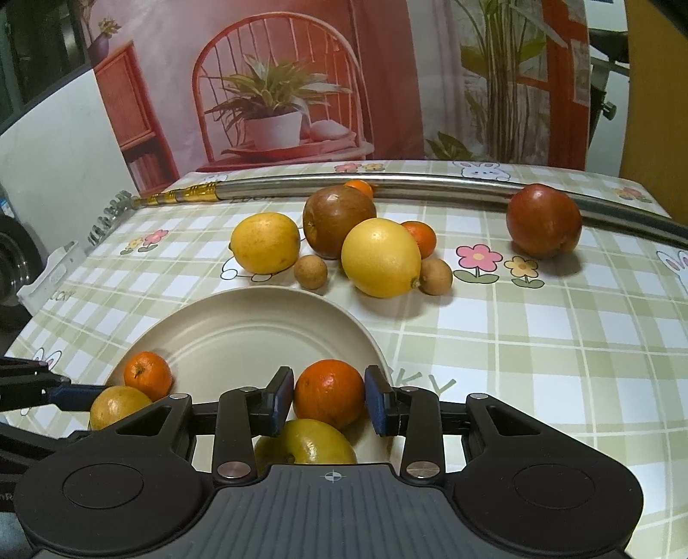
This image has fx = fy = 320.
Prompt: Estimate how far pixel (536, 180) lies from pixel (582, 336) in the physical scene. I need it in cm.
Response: 28.2 centimetres

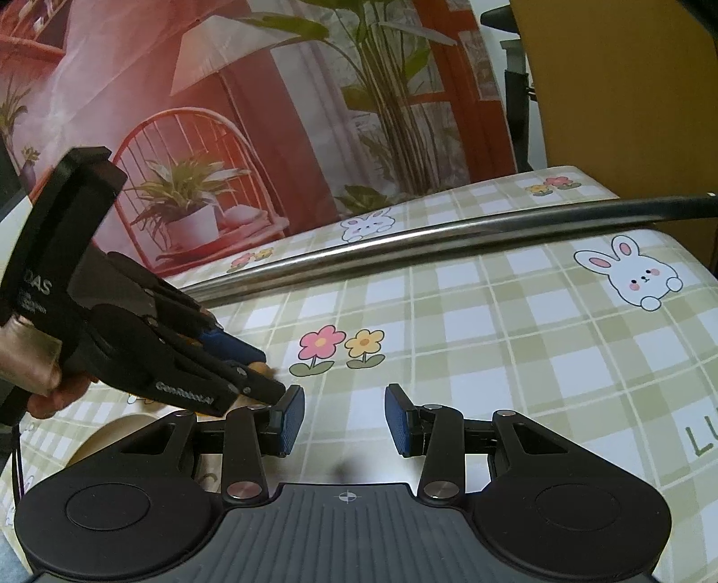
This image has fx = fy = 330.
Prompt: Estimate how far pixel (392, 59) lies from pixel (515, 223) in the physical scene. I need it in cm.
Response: 43.9 centimetres

